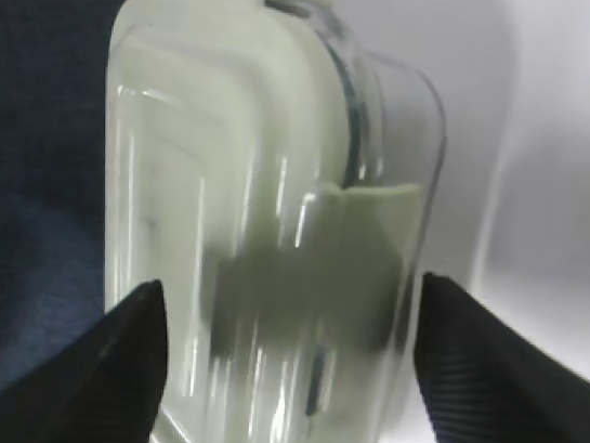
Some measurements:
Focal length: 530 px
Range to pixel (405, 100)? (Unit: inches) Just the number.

5.9

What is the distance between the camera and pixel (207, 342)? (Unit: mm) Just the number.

135

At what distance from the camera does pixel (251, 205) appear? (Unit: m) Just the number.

0.113

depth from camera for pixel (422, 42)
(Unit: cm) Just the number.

14.6

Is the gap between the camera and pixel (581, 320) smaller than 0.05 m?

no

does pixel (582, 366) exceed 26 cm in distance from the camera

no

